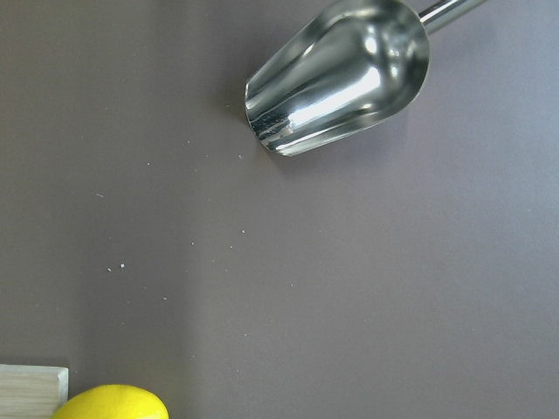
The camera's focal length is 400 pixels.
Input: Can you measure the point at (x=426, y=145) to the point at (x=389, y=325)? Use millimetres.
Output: Approximately 160 mm.
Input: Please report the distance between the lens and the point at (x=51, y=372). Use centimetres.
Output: Approximately 32.0 cm.
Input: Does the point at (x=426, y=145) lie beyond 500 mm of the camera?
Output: No.
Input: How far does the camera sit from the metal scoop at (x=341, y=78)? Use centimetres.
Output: Approximately 31.3 cm.
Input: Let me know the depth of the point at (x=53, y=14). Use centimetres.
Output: Approximately 32.8 cm.
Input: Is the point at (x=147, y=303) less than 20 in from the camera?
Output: Yes.
